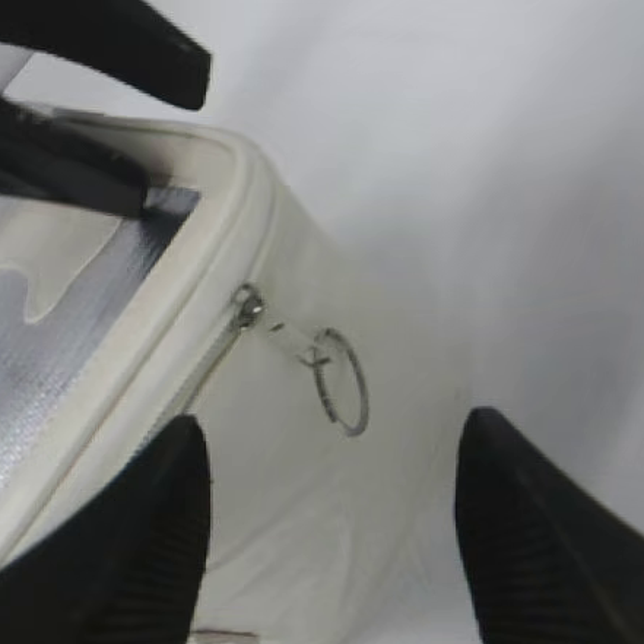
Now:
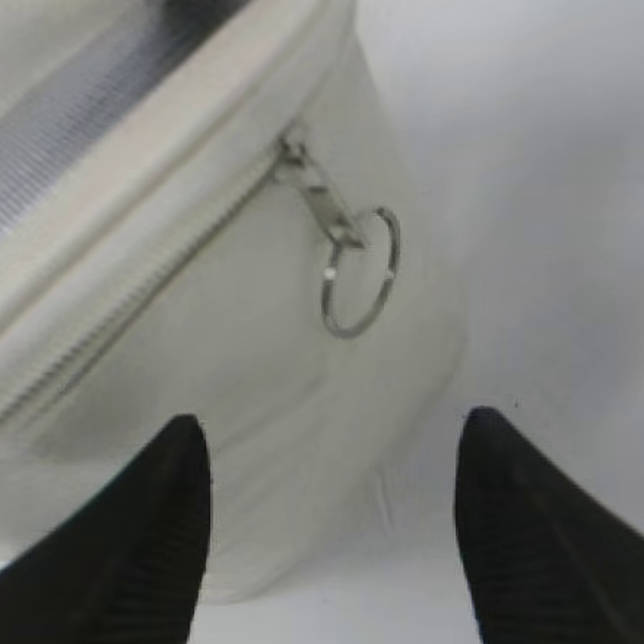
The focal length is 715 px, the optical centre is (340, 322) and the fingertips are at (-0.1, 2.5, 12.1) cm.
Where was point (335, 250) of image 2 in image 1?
[315, 369]
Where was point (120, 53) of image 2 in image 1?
[126, 250]
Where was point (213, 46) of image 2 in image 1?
[176, 243]
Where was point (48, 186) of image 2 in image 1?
[85, 361]
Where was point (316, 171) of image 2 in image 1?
[273, 314]
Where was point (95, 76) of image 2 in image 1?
[111, 273]
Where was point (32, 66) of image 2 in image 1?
[69, 267]
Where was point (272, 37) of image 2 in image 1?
[211, 233]
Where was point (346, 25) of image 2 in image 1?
[269, 208]
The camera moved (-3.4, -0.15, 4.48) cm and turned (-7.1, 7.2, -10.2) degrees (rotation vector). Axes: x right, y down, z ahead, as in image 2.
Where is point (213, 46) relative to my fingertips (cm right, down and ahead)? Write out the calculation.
In image 1: (176, 243)
Lens distortion: small
With the camera's turn undone = (176, 243) rotated by (7.1, -7.2, 10.2) degrees = (99, 109)
Disparity in x = 99 - 213 = -114 px
Pixels from centre = 99 - 340 = -241 px
Depth = (focal length × move right - pixels from centre × move ahead) / disparity = (715 × (-3.4) - (-241) × 4.48) / (-114) = (-2431 - (-1079.68)) / (-114) = -1351.32 / (-114) = 11.9 cm
Right of the camera = (x - centre x) × depth / focal length = (213 - 340) × 11.9 / 715 = -2.1 cm
Down from the camera = (y - centre y) × depth / focal length = (46 - 322) × 11.9 / 715 = -4.6 cm
From the fingertips = (right, down, depth) - fingertips = (-2.1, -4.6, 11.9) - (-0.1, 2.5, 12.1) = (-2.0, -7.1, -0.2) cm
Between the fingers? no
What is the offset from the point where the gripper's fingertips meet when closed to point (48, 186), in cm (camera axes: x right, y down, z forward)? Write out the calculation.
In image 1: (85, 361)
Lens distortion: small
With the camera's turn undone = (85, 361) rotated by (7.1, -7.2, 10.2) degrees = (-18, 215)
Disparity in x = -18 - 48 = -66 px
Pixels from centre = -18 - 340 = -358 px
Depth = (focal length × move right - pixels from centre × move ahead) / disparity = (715 × (-3.4) - (-358) × 4.48) / (-66) = (-2431 - (-1603.84)) / (-66) = -827.16 / (-66) = 12.5 cm
Right of the camera = (x - centre x) × depth / focal length = (48 - 340) × 12.5 / 715 = -5.1 cm
Down from the camera = (y - centre y) × depth / focal length = (186 - 322) × 12.5 / 715 = -2.4 cm
From the fingertips = (right, down, depth) - fingertips = (-5.1, -2.4, 12.5) - (-0.1, 2.5, 12.1) = (-5.0, -4.9, 0.4) cm
Between the fingers? no
